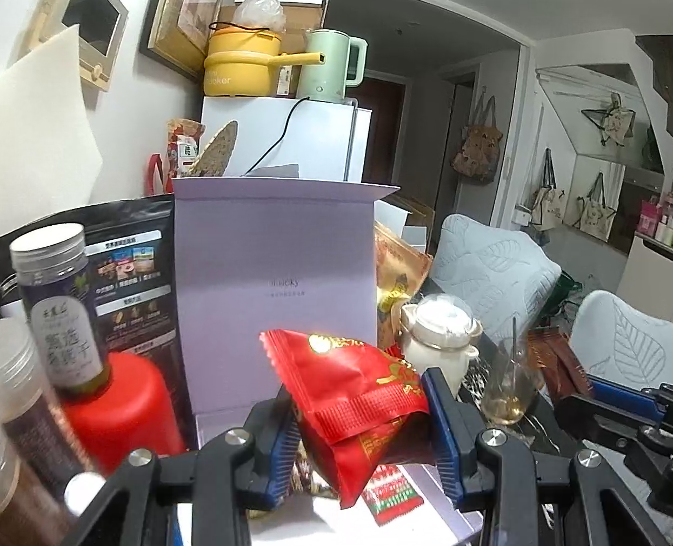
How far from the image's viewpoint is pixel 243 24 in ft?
2.326

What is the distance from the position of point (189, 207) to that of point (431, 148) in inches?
130.67

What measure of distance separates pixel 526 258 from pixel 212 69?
97.8 centimetres

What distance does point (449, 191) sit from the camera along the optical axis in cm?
292.0

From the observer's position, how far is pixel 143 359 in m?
0.244

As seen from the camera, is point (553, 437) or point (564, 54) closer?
point (553, 437)

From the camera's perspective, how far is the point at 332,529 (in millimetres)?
252

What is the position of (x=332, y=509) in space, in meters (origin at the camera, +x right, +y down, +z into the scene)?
(-0.008, 0.239, 0.276)

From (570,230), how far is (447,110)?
1.697 m

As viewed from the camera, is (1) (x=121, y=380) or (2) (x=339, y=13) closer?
(1) (x=121, y=380)

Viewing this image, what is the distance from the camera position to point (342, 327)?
372 millimetres

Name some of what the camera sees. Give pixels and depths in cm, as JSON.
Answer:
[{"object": "red snack packet", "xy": [358, 398], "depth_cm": 8.1}]

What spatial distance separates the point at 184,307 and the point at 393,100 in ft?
12.866

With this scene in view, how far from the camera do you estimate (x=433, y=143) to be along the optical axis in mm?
3135

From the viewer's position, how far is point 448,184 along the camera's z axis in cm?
292.8

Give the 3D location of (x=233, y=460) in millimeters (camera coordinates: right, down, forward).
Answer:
(-25, 44, 67)

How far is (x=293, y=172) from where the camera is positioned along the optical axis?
0.525m

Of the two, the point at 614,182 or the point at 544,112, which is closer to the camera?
the point at 544,112
